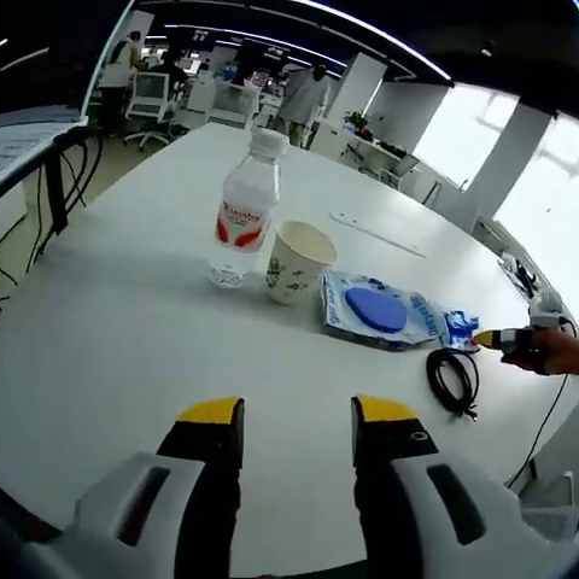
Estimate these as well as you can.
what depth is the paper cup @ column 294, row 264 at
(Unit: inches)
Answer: ~10.2 in
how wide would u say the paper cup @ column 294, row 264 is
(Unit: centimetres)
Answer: ~6.0 cm
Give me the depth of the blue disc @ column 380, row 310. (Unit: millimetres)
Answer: ~353 mm
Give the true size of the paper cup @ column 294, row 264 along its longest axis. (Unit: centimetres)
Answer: ~9.5 cm
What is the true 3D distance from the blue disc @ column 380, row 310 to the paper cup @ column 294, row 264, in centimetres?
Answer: ~16.4 cm
